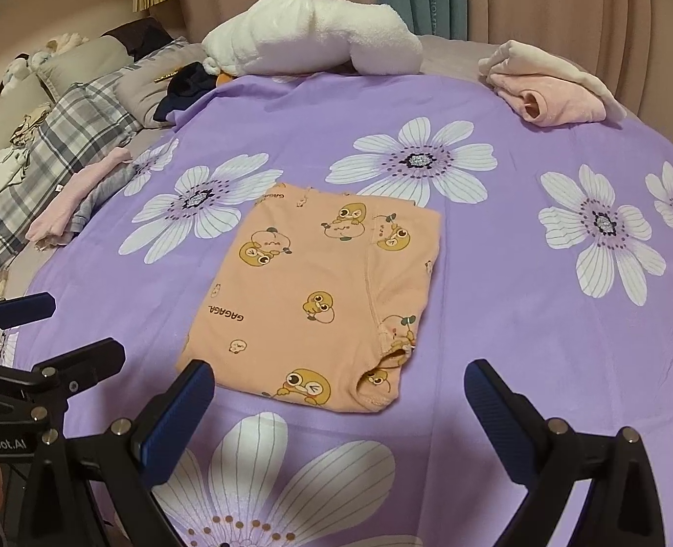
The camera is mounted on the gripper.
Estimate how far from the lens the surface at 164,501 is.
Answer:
6.1 inches
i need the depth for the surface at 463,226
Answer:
12.3 inches
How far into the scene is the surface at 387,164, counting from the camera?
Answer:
16.1 inches
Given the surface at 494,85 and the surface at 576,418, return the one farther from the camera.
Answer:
the surface at 494,85
